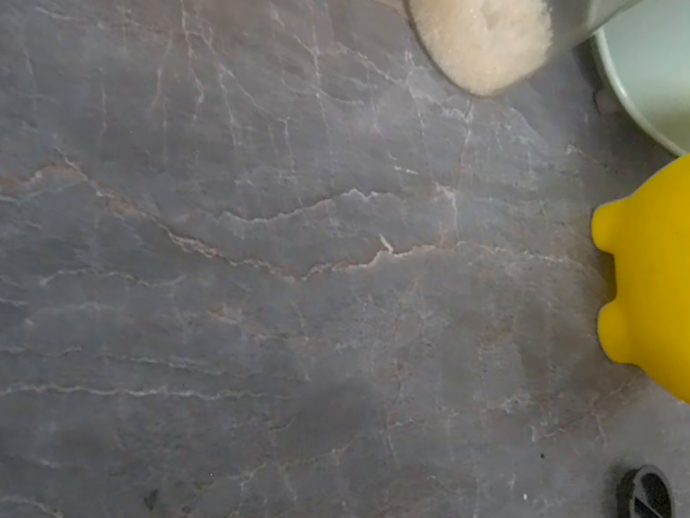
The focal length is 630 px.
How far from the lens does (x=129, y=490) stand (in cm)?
16.1

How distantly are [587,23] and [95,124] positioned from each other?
6.63 inches

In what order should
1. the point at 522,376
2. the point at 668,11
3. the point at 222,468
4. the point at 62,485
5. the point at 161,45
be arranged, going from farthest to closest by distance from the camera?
the point at 668,11 → the point at 522,376 → the point at 161,45 → the point at 222,468 → the point at 62,485

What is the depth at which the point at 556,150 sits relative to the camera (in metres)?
0.294

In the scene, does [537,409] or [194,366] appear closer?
[194,366]

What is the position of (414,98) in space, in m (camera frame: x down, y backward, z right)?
(-0.058, -0.249, 0.028)

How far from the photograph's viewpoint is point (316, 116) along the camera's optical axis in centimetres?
22.0

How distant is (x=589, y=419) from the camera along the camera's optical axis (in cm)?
26.5

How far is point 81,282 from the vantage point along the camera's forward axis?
0.549 ft

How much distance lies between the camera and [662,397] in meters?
0.300

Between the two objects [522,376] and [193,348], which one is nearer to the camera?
[193,348]

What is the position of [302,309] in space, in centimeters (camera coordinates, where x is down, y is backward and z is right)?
(1.6, -20.0, -1.2)

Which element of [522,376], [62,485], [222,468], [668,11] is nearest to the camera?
[62,485]

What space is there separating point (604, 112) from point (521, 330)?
135 millimetres

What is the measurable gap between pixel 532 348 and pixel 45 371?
179mm

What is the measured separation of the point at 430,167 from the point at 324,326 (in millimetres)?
79

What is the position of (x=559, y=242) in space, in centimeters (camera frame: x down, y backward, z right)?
(-0.6, -28.0, 10.0)

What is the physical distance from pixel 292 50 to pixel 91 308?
0.346ft

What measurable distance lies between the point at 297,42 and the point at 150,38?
0.050 m

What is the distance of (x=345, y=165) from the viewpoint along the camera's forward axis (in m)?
0.222

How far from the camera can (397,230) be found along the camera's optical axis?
8.98 inches

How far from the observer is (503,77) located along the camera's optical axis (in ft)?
0.834
